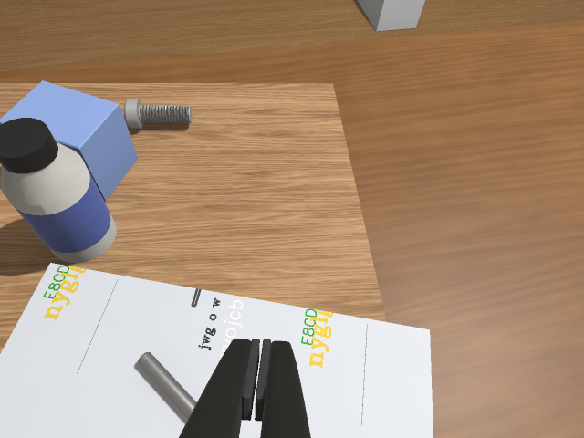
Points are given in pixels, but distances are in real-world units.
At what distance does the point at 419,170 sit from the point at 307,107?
0.402 ft

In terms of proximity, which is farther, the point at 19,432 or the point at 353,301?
the point at 353,301

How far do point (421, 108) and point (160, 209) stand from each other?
271mm

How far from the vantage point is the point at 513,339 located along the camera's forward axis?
287 millimetres

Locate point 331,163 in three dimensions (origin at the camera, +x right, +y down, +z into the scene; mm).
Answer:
(35, -49, 364)

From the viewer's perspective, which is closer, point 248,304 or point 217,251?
point 248,304

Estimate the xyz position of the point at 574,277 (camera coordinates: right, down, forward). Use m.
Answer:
(0.217, 0.045, 0.319)

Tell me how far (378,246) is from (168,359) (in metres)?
0.17

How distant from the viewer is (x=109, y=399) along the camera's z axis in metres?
0.23

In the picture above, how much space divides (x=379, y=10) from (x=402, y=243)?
1665 millimetres

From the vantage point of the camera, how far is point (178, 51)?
1.59 metres

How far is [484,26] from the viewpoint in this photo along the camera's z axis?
1.86 m

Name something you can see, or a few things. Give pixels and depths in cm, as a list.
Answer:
- box [83, 130]: 28.4 cm
- bolt [154, 113]: 35.9 cm
- bottle [54, 192]: 23.7 cm

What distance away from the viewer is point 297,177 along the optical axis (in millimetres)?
353

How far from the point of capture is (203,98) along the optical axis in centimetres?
39.9

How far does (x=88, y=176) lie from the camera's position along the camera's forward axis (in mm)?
260

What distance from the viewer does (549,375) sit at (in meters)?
0.28

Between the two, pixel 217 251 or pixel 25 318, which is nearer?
pixel 25 318
